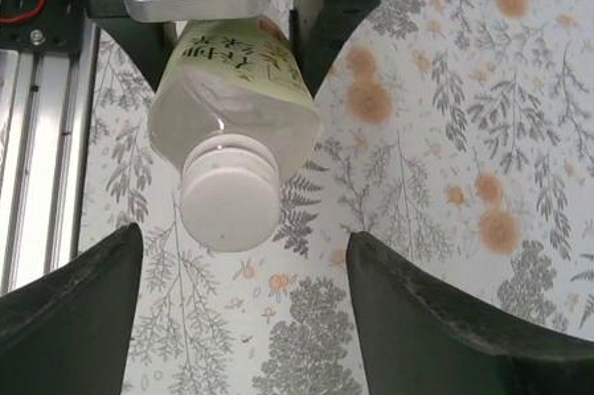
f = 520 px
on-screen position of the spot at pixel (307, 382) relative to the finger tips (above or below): below
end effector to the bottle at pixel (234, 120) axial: 5cm
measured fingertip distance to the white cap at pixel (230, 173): 2cm
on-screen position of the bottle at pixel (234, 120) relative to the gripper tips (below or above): above
